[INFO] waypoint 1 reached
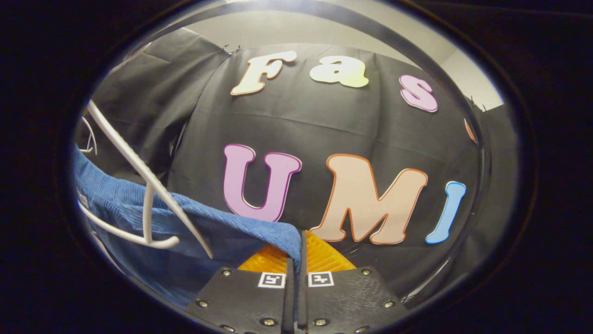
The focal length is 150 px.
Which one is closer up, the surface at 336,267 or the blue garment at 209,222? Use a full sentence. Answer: For the surface at 336,267 versus the blue garment at 209,222, closer to the camera is the surface at 336,267.
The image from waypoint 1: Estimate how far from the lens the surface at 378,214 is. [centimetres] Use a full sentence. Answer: The distance from the camera to the surface at 378,214 is 37.4 cm.
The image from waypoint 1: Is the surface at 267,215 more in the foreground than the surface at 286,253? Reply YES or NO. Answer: NO
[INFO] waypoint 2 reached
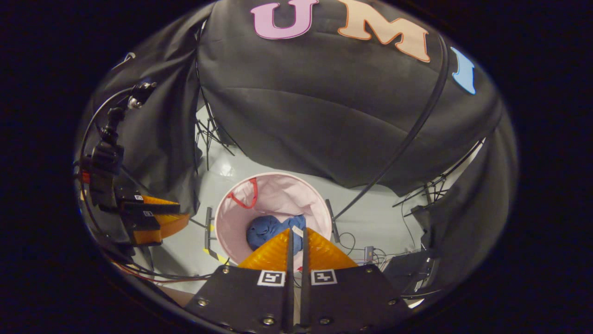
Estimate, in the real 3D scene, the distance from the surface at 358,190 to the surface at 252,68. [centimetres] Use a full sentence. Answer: From the surface at 358,190 to the surface at 252,68 it is 110.2 cm.
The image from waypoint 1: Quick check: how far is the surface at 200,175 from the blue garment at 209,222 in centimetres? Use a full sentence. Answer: As the crow flies, the surface at 200,175 to the blue garment at 209,222 is 49.9 cm.
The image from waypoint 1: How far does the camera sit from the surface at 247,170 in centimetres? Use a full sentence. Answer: The distance between the lens and the surface at 247,170 is 46.9 cm.
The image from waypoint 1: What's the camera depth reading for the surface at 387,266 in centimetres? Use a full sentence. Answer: The distance from the camera to the surface at 387,266 is 35.5 cm.
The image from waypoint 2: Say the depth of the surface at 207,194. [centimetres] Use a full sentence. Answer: The depth of the surface at 207,194 is 89.8 cm.
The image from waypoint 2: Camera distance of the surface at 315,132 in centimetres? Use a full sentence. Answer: The range from the camera to the surface at 315,132 is 66.1 cm.
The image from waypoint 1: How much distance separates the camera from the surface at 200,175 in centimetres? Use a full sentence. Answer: As far as I can tell, the surface at 200,175 is 50.4 cm from the camera.
